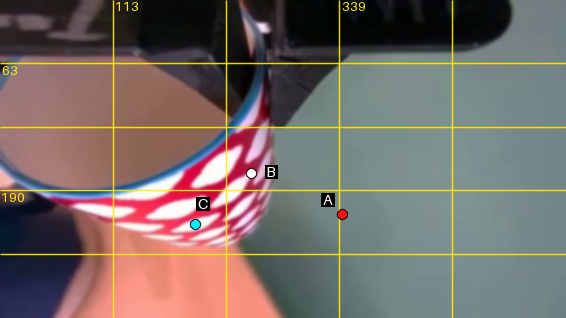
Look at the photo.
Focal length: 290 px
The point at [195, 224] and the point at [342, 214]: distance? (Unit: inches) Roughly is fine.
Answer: 7 in
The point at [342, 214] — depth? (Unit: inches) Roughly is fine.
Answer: 10 in
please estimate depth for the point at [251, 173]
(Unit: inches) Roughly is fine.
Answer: 4 in
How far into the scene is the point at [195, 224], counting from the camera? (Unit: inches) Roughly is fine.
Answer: 4 in
